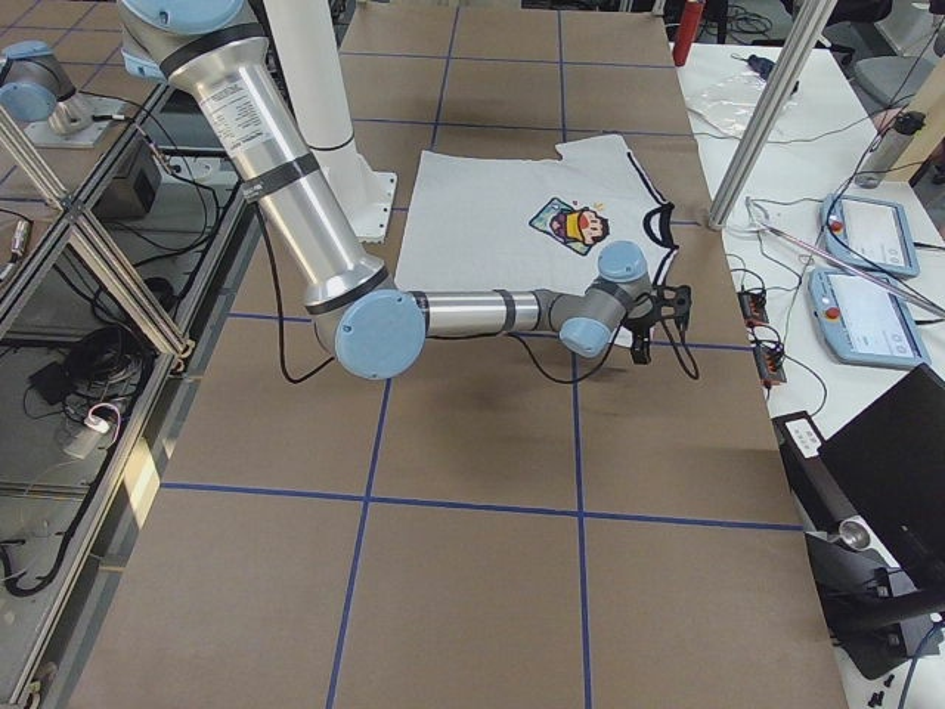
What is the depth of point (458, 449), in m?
1.079
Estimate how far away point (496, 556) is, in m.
0.963
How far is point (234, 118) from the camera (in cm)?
58.1
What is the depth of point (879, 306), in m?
1.409
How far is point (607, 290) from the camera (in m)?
0.900
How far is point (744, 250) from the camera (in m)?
1.546
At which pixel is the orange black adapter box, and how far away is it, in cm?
(752, 303), 138.4 cm
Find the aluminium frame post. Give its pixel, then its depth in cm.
(802, 30), 102.8 cm
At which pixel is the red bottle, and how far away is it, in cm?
(688, 24), 200.2 cm
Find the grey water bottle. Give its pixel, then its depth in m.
(894, 133), 1.620 m
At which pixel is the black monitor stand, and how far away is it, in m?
(873, 610), 0.909 m
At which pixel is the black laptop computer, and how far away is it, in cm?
(885, 466), 88.2 cm
